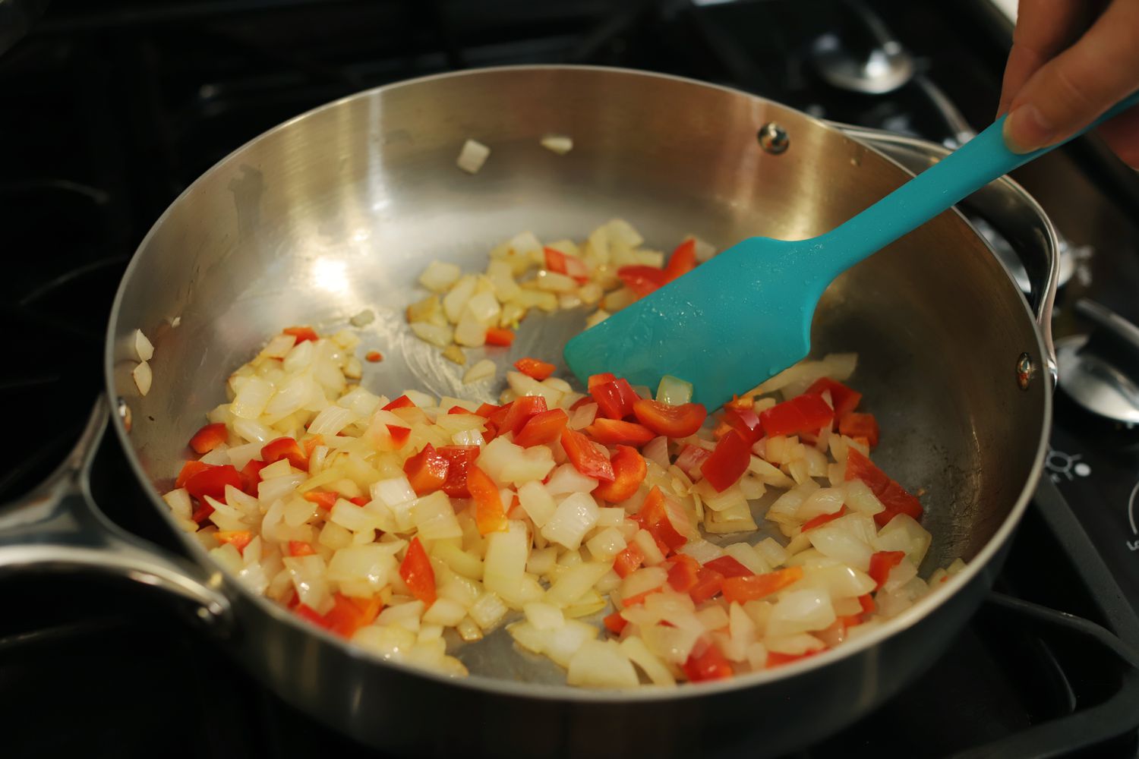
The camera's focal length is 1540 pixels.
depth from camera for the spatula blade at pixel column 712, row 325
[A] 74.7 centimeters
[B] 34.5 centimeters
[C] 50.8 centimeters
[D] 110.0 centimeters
C
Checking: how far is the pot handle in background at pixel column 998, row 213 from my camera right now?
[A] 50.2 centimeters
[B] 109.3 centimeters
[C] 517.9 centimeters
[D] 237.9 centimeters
A
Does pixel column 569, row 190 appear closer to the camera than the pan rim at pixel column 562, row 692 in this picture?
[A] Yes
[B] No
B
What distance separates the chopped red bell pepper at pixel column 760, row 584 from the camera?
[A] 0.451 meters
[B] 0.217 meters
A
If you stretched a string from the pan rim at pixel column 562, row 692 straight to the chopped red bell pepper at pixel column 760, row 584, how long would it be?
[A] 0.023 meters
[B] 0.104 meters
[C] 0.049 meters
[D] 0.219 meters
B
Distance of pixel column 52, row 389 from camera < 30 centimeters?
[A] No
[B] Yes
A
